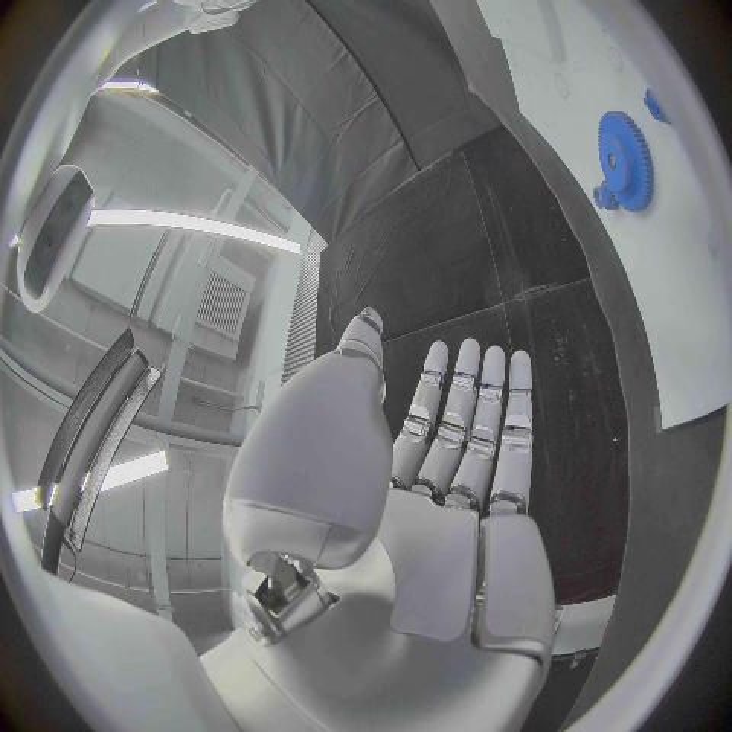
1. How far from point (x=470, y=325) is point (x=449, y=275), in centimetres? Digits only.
18.0
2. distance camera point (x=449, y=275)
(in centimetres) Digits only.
71.1
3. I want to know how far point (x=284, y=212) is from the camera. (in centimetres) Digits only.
243.8
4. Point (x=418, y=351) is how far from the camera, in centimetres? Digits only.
73.7
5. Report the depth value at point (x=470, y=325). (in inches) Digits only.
25.3
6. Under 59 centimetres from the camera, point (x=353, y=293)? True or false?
False
